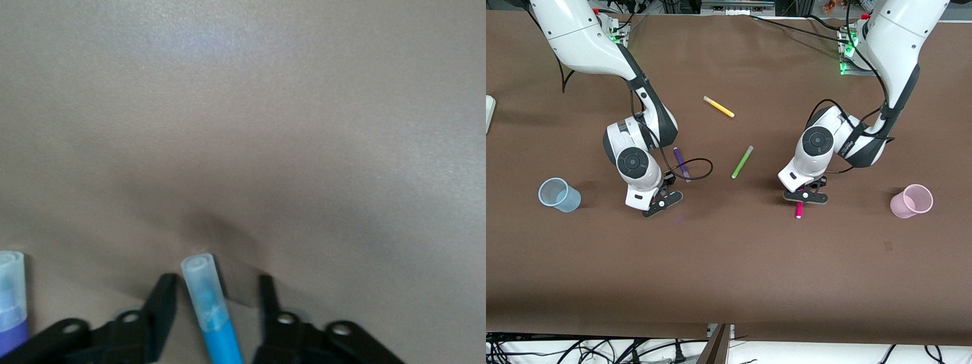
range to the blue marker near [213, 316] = 15.1 centimeters.
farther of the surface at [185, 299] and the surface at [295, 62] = The surface at [185, 299].
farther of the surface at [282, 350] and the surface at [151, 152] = The surface at [151, 152].
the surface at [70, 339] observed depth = 10.3 centimeters.
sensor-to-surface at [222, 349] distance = 15.4 centimeters.
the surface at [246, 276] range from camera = 15.6 centimeters.
